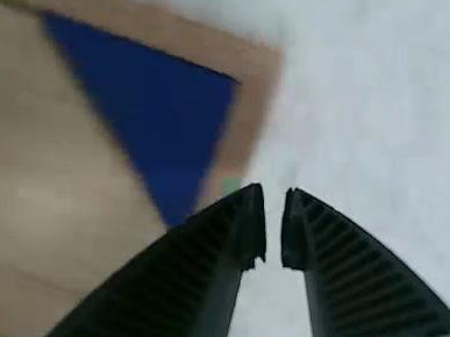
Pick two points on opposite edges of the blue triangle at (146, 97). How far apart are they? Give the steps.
Physical size ≈ 2.7 cm
Opposite edges: (106, 122), (198, 66)
Size in pixels = √((198 - 106)² + (122 - 66)²) = 108 px
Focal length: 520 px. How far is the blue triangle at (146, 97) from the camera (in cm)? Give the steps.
Depth = focal length × physical size / size in pixels = 520 × 2.7 / 108 = 13.0 cm
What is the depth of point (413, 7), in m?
0.137
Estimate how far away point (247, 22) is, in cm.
13.6
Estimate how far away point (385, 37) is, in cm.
13.9
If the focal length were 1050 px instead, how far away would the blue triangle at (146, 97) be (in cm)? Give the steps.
Depth = focal length × physical size / size in pixels = 1050 × 2.7 / 108 = 26.2 cm
